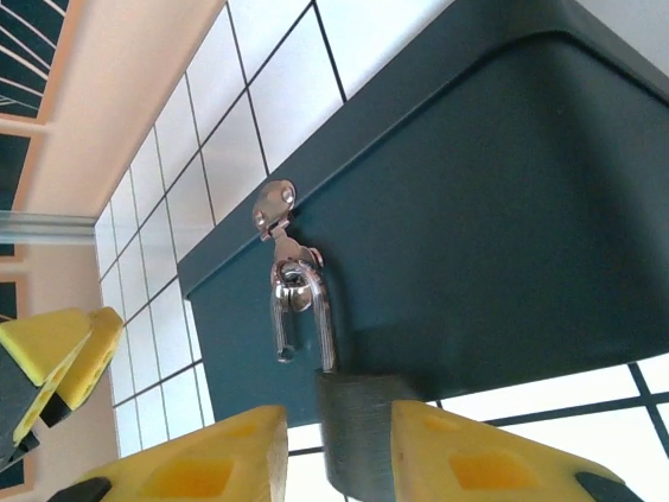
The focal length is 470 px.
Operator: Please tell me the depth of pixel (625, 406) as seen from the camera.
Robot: 18.6 centimeters
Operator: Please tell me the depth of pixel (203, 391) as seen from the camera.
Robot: 47.1 centimeters
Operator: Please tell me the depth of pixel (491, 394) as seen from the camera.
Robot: 23.1 centimeters
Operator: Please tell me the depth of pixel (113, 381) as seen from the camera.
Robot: 70.3 centimeters
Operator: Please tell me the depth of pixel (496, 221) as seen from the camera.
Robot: 9.5 centimeters
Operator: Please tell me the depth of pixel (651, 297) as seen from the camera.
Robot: 8.1 centimeters
